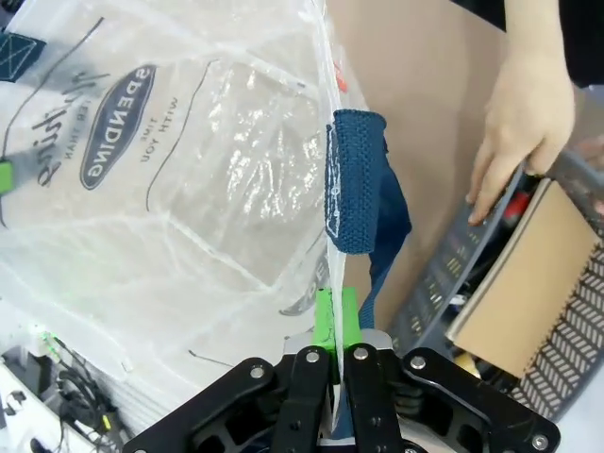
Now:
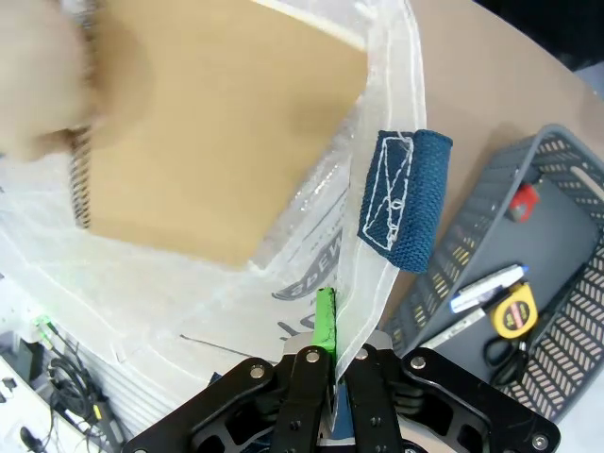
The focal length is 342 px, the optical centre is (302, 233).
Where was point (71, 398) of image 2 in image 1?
[80, 409]
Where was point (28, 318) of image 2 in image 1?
[36, 333]
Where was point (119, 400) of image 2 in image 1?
[128, 410]
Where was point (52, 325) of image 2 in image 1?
[58, 339]
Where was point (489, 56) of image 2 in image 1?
[480, 64]
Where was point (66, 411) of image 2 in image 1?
[76, 421]
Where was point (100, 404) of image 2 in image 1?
[109, 414]
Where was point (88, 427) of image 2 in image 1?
[98, 436]
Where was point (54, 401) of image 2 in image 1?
[63, 412]
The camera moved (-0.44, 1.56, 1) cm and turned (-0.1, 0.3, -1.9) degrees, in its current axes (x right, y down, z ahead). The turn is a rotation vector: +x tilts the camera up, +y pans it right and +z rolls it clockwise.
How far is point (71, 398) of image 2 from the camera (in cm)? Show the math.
Match in image 1: (80, 409)
Lens distortion: too large to triangulate
Depth by eye ~ 70.2 cm
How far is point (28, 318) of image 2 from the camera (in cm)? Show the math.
Match in image 1: (36, 333)
Lens distortion: too large to triangulate
Depth by eye ~ 56.5 cm
